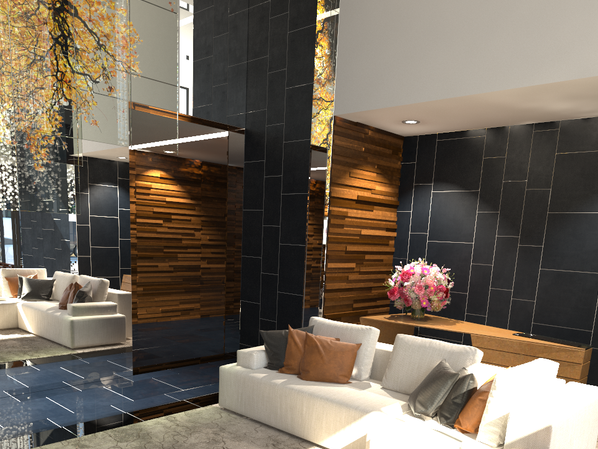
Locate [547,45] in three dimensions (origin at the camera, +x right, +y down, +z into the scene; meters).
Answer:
(1.88, -1.31, 4.45)

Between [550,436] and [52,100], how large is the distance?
402 centimetres

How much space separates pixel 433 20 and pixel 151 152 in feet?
17.8

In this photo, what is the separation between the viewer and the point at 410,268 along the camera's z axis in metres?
5.66

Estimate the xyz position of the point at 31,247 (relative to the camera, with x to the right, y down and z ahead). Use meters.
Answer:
(-2.43, 0.21, 4.93)

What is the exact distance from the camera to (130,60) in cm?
469

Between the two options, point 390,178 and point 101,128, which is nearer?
point 101,128

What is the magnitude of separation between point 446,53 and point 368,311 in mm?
2845

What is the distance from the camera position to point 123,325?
219 inches

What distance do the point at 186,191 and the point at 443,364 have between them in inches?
271

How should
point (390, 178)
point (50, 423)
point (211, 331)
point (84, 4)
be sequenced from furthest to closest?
1. point (211, 331)
2. point (390, 178)
3. point (84, 4)
4. point (50, 423)

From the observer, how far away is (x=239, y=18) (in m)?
6.73

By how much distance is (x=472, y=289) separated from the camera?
19.7ft

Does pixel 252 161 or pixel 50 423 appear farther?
pixel 252 161

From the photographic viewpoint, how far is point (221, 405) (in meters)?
4.56

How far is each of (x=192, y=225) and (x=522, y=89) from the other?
640 cm

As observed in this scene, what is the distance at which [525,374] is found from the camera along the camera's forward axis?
2.99 m

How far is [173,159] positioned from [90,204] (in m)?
4.24

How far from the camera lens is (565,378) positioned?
4489mm

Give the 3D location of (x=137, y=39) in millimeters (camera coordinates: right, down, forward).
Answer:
(-1296, -1435, 4742)

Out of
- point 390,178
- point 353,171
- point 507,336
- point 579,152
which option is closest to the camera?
point 507,336

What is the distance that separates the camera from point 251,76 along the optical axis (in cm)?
675
